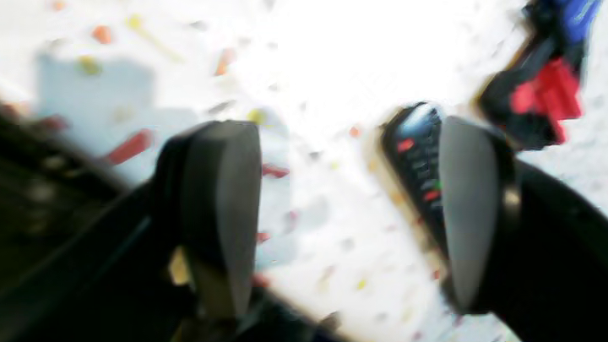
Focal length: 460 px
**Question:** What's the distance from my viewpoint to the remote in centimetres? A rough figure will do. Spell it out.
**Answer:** twenty-nine centimetres

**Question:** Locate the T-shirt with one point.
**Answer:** not in this picture

